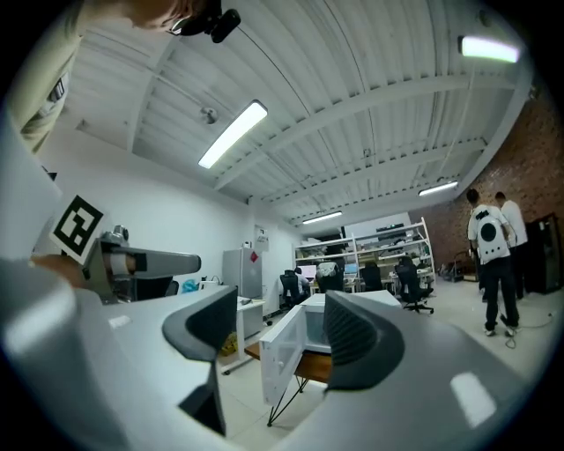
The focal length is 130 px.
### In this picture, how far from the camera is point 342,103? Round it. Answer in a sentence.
The distance between the lens and point 342,103 is 1.31 meters.

